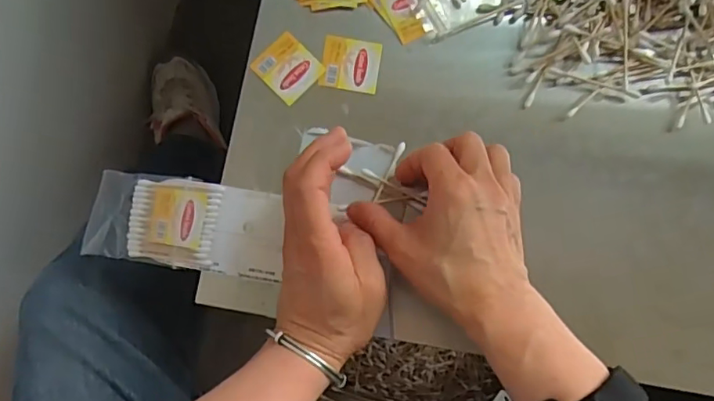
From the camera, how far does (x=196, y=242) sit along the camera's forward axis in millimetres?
388

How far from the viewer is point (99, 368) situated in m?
0.40

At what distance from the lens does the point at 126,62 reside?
32.59 inches

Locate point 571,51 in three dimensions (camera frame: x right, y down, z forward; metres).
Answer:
(0.159, -0.111, 0.403)

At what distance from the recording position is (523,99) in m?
0.41

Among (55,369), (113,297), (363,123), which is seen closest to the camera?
(55,369)

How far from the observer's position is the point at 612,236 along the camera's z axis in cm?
40.6

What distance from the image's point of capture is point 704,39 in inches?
16.05

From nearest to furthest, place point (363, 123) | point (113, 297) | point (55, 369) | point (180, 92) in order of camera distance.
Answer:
1. point (55, 369)
2. point (113, 297)
3. point (363, 123)
4. point (180, 92)

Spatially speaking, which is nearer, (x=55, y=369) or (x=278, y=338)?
(x=278, y=338)

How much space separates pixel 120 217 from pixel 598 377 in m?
0.34

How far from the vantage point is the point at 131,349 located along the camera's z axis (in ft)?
1.37

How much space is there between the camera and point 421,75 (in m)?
0.63

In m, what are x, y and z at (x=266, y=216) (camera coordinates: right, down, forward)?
(-0.066, 0.012, 0.396)

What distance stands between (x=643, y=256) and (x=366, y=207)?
0.21 m

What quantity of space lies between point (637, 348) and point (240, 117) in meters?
0.33

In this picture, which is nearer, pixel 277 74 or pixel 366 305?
pixel 366 305

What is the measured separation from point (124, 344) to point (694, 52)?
0.49m

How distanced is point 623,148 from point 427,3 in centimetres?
18.4

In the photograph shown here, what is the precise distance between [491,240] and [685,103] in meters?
0.21

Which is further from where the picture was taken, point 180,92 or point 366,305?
point 180,92

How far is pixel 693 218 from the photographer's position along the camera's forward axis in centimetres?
40.3

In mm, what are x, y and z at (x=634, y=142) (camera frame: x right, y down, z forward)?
(209, -44, 409)
